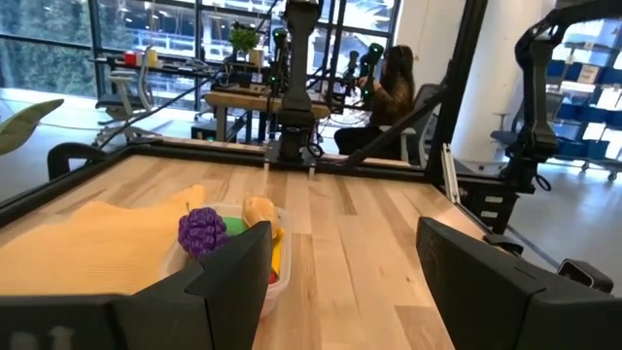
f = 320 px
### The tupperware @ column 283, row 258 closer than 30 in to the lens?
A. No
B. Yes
B.

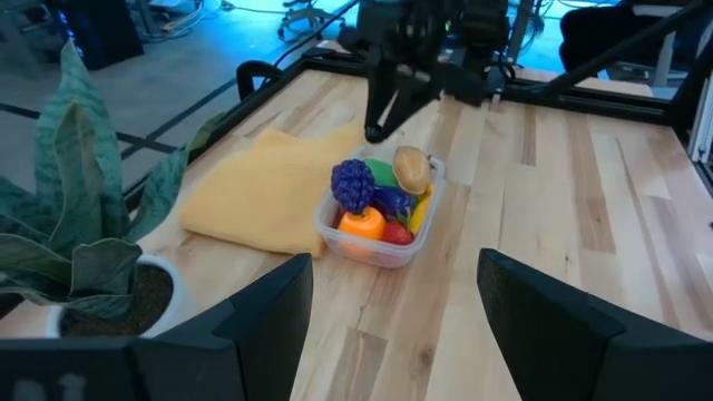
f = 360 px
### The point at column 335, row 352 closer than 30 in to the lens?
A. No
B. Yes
B.

